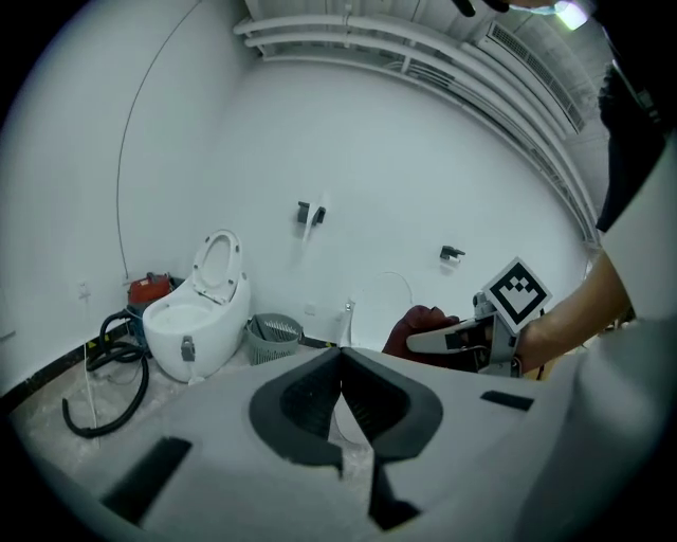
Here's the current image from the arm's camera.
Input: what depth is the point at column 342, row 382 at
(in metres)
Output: 0.098 metres
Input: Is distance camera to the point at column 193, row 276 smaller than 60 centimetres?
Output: no
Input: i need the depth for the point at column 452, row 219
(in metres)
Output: 1.122 metres
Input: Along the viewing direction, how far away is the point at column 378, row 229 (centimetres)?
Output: 113.9 centimetres
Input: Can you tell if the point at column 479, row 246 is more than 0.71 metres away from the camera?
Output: yes
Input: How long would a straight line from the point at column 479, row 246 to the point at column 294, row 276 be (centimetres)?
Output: 163.8 centimetres
